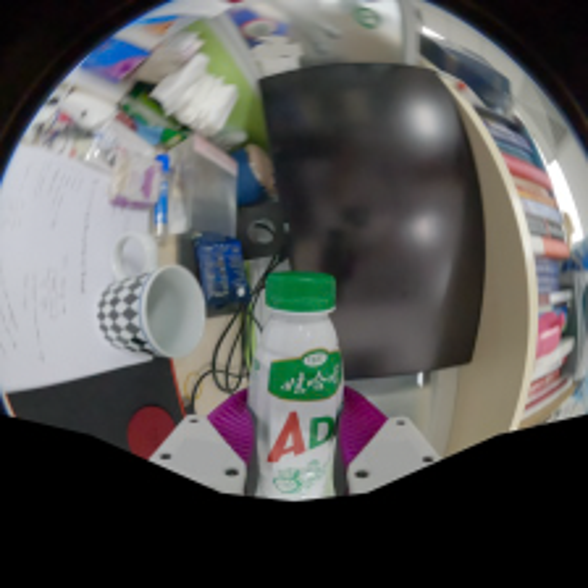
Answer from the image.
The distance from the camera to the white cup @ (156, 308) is 8 in.
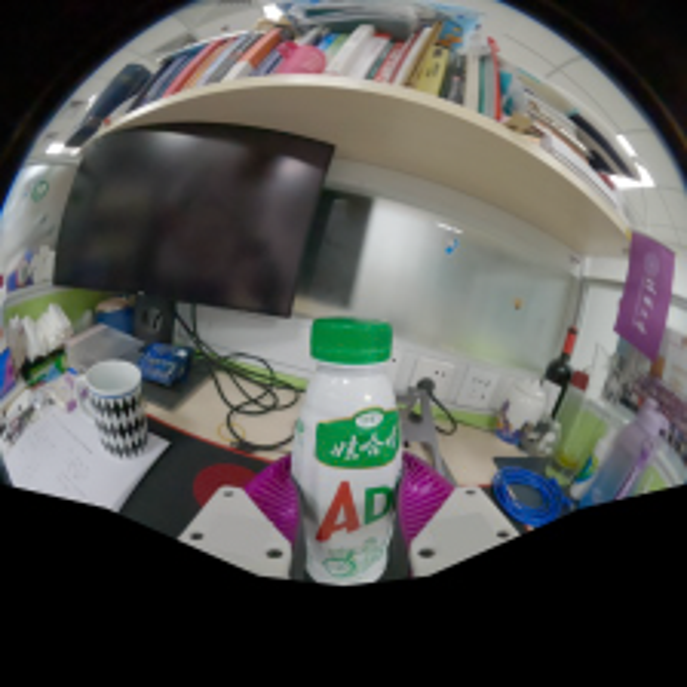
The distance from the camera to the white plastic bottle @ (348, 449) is 4 in.
